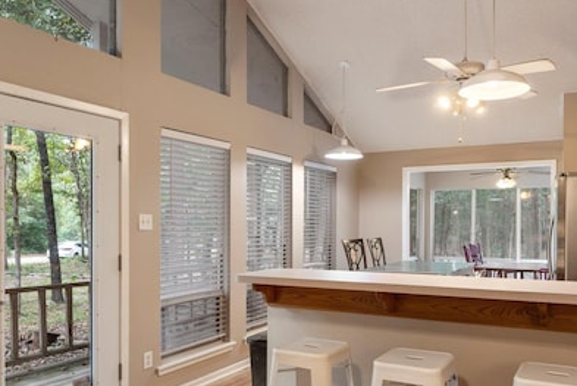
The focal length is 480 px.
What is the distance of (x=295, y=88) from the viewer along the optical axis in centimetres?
567

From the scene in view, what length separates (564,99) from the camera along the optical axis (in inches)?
183

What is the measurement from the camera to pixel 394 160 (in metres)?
6.91

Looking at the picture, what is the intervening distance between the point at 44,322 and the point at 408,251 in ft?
16.6

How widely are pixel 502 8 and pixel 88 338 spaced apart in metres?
4.14

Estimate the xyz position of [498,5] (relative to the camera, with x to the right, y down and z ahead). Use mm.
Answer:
(1822, -1621, 4098)

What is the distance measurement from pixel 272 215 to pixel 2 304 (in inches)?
112

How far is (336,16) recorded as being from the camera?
189 inches

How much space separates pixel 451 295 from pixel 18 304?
2405 millimetres

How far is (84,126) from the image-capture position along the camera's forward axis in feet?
10.8

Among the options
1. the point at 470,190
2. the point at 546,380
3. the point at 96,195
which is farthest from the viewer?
the point at 470,190

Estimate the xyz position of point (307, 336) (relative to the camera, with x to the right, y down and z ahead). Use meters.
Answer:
(0.11, 0.82, 2.67)

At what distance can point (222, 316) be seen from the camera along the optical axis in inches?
174

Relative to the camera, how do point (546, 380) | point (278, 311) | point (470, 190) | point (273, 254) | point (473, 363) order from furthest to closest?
point (470, 190), point (273, 254), point (278, 311), point (473, 363), point (546, 380)

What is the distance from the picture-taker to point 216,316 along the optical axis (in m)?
4.38

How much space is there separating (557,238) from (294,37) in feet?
10.9

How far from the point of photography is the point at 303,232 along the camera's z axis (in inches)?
223

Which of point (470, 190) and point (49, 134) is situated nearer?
point (49, 134)

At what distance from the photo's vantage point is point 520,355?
2.06 m

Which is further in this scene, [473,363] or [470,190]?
[470,190]

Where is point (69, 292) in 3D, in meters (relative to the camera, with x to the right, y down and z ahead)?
(-1.34, 0.63, 3.15)

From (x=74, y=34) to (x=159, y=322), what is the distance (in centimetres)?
206

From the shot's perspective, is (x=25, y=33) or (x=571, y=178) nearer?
(x=25, y=33)
